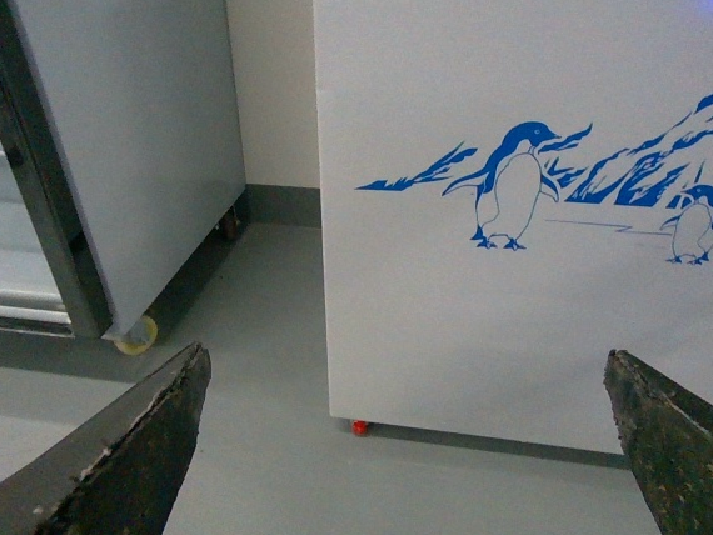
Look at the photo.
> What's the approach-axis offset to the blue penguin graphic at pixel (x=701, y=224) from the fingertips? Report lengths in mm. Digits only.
316
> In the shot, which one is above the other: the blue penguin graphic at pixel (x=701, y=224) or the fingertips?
the blue penguin graphic at pixel (x=701, y=224)
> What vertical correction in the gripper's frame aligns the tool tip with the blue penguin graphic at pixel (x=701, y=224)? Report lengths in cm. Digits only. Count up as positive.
-12
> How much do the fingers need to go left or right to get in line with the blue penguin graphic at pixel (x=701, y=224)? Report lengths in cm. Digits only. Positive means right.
29
